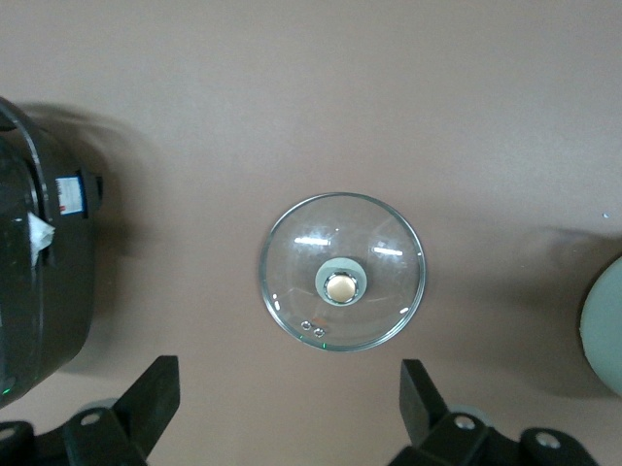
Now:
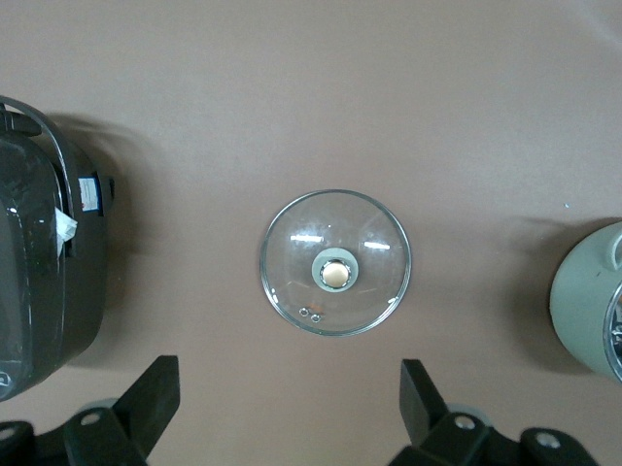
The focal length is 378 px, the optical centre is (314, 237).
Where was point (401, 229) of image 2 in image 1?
[415, 236]
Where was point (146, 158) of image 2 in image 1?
[137, 154]
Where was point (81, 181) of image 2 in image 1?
[60, 181]
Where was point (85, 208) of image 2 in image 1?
[65, 211]
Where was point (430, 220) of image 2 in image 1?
[448, 229]
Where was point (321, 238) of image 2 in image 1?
[326, 244]
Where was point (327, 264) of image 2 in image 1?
[332, 276]
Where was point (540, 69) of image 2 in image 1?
[584, 58]
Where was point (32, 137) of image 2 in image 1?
[5, 132]
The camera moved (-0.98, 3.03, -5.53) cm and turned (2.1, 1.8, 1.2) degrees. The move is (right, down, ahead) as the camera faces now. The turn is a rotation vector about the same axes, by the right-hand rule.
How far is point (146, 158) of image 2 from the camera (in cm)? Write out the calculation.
Match in image 1: (137, 154)
Lens distortion: small
Corrected for the turn = (137, 154) rotated by (-2.1, -1.8, -1.2) degrees = (122, 171)
Parallax in x = 122 − 146 = -24 px
Pixels from centre = 122 − 314 = -192 px
Depth = (focal length × move right − pixels from centre × move ahead) ÷ parallax = (378 × (-0.98) − (-192) × (-5.53)) ÷ (-24) = (-370.44 − 1061.76) ÷ (-24) = -1432.2 ÷ (-24) = 59.7 cm
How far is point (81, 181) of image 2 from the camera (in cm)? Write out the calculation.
Match in image 1: (60, 181)
Lens distortion: small
Corrected for the turn = (60, 181) rotated by (-2.1, -1.8, -1.2) degrees = (43, 200)
Parallax in x = 43 − 81 = -38 px
Pixels from centre = 43 − 314 = -271 px
Depth = (focal length × move right − pixels from centre × move ahead) ÷ parallax = (378 × (-0.98) − (-271) × (-5.53)) ÷ (-38) = (-370.44 − 1498.63) ÷ (-38) = -1869.07 ÷ (-38) = 49.2 cm
